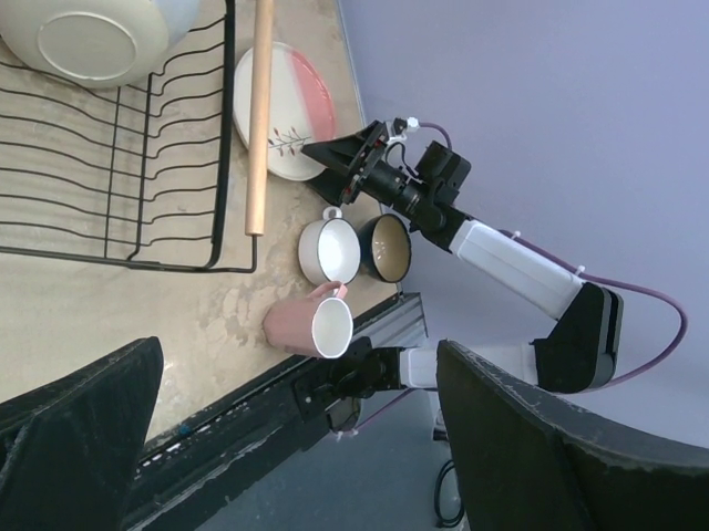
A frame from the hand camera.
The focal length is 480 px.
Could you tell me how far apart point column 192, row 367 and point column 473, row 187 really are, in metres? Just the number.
0.577

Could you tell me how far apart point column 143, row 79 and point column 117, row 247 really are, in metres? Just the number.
0.211

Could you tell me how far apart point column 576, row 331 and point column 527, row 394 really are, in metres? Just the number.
0.499

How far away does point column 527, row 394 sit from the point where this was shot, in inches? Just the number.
3.9

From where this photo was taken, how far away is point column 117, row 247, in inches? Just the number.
20.9

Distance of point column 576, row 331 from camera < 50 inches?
Yes

